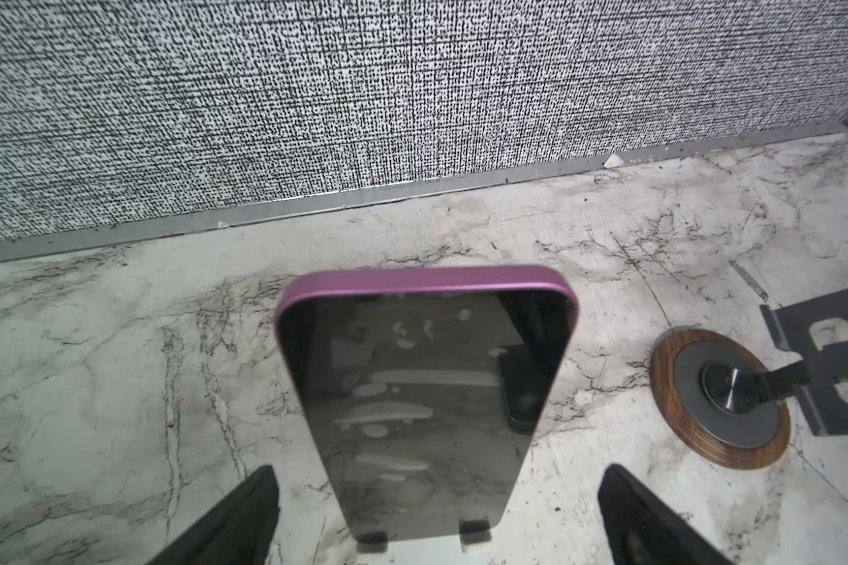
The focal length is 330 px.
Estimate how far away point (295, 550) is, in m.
0.189
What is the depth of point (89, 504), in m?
0.195
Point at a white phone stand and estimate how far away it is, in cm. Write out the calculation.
Location: (427, 560)
Edges: (374, 559), (489, 559)
Apparent span = 489 − 374 = 115 px
Actual span ≈ 6.5 cm
Distance from the camera = focal length × actual span / apparent span = 330 × 6.5 / 115 = 18.7 cm
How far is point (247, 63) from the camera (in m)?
0.247
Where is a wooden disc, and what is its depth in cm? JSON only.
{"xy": [721, 397], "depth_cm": 23.1}
